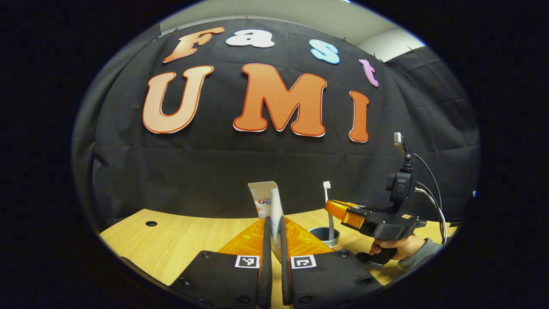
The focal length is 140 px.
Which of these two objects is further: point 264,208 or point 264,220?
point 264,208

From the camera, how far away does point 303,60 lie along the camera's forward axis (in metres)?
0.485

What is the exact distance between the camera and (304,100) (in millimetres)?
507

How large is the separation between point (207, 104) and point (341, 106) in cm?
59.0

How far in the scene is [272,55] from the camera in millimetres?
450

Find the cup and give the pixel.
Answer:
(319, 235)

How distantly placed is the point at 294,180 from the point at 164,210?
614 mm

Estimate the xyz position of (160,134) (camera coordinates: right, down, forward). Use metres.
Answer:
(-0.432, -0.103, 0.386)

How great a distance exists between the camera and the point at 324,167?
59.1 cm

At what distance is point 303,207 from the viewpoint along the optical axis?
1.932 feet

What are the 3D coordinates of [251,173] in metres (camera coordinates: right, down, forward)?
(-0.085, 0.063, 0.507)

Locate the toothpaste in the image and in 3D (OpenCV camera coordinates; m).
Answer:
(266,201), at (-0.007, 0.054, 0.143)

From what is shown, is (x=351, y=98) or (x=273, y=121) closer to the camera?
(x=273, y=121)

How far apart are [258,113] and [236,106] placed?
0.088 meters

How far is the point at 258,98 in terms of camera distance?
0.458 meters

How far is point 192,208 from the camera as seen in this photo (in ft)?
1.523

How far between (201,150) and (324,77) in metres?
0.650

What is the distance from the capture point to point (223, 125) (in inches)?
17.57

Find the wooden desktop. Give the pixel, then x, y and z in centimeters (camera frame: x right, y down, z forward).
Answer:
(184, 236), at (-30.7, 30.4, 32.5)

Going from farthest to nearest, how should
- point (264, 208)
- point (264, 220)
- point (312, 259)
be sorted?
point (264, 208) → point (264, 220) → point (312, 259)
